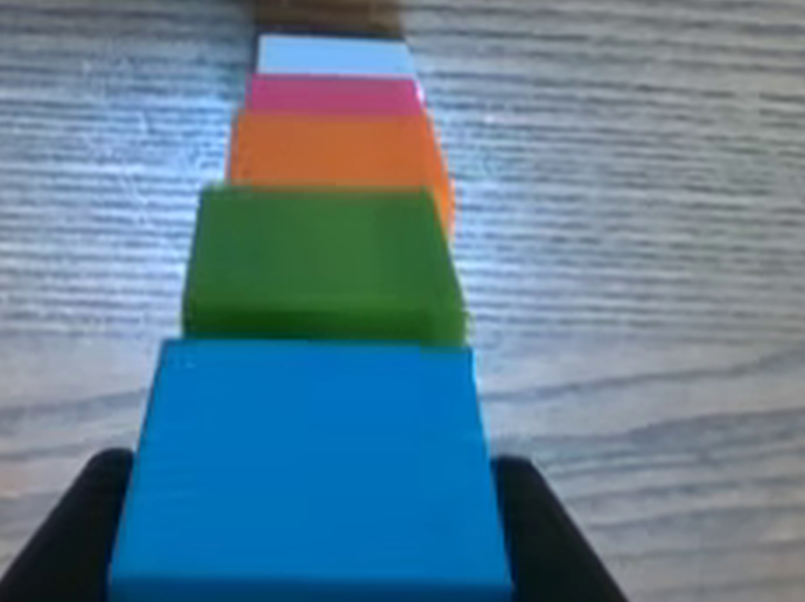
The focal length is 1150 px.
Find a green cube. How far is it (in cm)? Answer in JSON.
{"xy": [320, 260], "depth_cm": 11.0}
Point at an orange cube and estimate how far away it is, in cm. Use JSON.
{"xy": [295, 152], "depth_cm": 14.1}
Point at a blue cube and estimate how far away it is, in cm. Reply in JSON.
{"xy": [313, 565], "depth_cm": 7.5}
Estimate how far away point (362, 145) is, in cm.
14.4
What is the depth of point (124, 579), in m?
0.07
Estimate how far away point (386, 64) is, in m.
0.19
